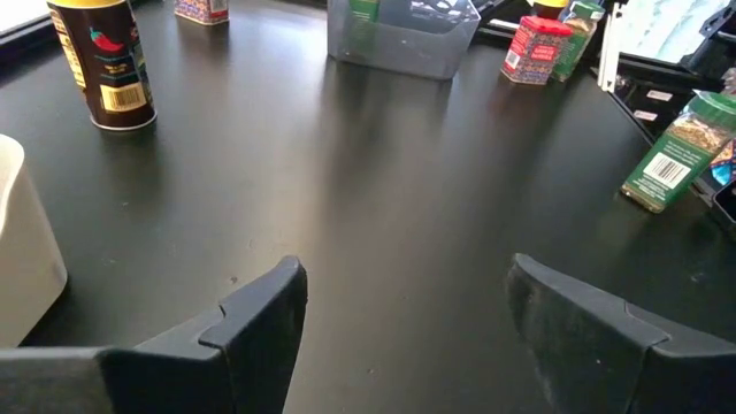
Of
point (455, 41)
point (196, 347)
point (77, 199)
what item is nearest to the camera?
point (196, 347)

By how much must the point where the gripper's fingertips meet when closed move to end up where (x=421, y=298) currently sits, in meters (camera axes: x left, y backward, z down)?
(-0.027, -0.167, 0.044)

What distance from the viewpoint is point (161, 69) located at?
0.463 meters

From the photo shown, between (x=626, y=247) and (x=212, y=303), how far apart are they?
37.6 cm

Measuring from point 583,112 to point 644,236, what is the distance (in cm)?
30.0

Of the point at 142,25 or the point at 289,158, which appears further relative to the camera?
the point at 142,25

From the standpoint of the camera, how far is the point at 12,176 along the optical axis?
6.93 inches

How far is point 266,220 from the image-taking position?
308 mm

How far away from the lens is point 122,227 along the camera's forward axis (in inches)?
10.91

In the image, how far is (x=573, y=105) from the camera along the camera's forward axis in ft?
2.033

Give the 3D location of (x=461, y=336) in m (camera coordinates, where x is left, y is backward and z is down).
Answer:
(-0.063, -0.259, 0.085)

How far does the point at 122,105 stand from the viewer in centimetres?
34.4

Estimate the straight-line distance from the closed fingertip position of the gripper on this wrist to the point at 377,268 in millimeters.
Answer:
183

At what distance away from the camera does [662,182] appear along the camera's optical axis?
39.6 centimetres

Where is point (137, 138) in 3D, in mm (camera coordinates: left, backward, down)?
(225, -355, -72)

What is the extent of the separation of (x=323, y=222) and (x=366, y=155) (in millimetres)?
115

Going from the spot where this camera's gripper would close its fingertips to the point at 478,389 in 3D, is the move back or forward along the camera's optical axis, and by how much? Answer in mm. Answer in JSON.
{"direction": "forward", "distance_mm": 124}

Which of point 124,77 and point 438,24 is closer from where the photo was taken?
point 124,77

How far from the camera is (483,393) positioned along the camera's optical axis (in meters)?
0.231

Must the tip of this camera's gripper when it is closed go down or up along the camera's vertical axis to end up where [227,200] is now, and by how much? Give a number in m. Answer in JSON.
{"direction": "up", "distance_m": 0.030}

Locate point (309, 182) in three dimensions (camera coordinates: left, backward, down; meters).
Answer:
(0.058, -0.353, -0.030)

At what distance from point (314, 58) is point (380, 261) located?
0.402 metres

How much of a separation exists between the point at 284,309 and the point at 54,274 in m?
0.220

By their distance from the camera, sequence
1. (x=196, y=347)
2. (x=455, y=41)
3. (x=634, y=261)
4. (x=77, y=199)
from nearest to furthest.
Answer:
(x=196, y=347), (x=77, y=199), (x=634, y=261), (x=455, y=41)

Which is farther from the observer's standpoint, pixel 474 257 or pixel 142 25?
pixel 142 25

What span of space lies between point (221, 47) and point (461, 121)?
365 millimetres

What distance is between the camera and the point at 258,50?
0.560m
